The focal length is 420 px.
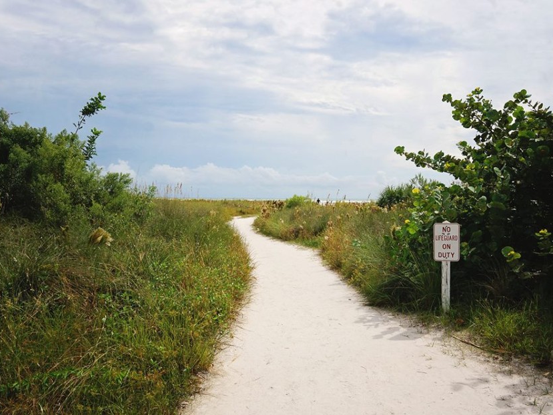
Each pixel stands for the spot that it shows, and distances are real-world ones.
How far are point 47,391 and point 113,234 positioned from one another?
14.3 ft

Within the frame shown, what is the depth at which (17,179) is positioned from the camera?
7614 millimetres

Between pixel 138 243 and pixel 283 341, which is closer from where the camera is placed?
pixel 283 341

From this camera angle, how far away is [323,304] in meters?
6.62

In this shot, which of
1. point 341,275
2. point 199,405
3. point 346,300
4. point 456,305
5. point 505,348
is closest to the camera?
point 199,405

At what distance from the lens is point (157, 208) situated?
10917 mm

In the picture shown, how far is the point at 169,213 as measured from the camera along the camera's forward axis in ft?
33.7

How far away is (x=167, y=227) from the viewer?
9.02m

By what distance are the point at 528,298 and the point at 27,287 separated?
19.4 feet

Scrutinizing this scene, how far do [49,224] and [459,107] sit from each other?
674cm

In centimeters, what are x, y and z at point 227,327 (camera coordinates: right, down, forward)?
(-61, 148, 524)

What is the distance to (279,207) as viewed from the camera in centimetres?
2320

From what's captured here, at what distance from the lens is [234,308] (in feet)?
20.2

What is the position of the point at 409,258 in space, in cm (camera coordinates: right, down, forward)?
(197, 76, 626)

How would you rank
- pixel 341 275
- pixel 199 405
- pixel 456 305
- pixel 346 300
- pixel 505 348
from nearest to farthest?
pixel 199 405
pixel 505 348
pixel 456 305
pixel 346 300
pixel 341 275

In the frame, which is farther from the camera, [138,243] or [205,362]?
[138,243]

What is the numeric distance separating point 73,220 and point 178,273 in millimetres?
2563

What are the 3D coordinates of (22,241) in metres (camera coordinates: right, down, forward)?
(-3.47, 0.46, 5.84)

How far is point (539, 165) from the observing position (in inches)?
194

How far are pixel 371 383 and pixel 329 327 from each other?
1.64 m

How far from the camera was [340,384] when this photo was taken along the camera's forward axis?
3.90 metres

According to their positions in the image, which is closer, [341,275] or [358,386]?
[358,386]

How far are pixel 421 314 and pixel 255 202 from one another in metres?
36.1
